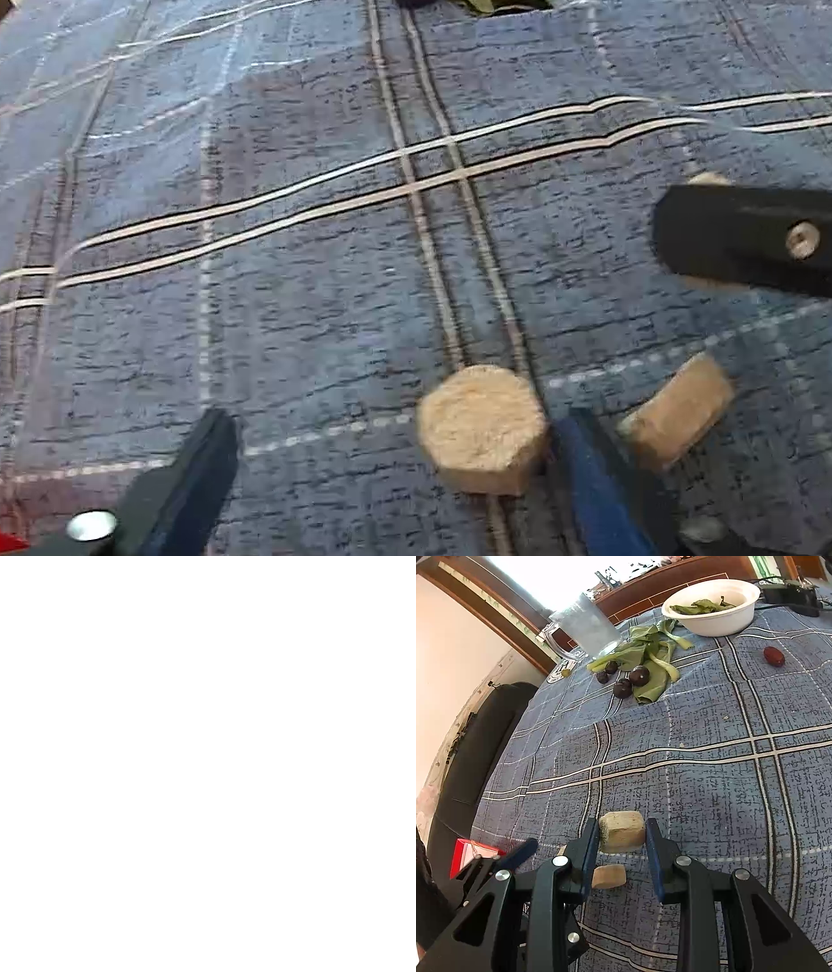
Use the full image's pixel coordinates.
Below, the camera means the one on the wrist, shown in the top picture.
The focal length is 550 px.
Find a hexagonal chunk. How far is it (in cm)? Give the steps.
Location: (484, 442)
Opposite edges: (417, 431), (547, 431)
Size in pixels = 547 - 417 = 130 px
Physical size ~ 2.7 cm
Distance from the camera = focal length * physical size / size in pixels = 550 * 2.7 / 130 = 11.4 cm
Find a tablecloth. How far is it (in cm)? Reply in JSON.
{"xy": [312, 190], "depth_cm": 17.4}
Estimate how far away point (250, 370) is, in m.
0.143
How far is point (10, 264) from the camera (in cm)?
18.6
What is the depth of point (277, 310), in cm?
15.2
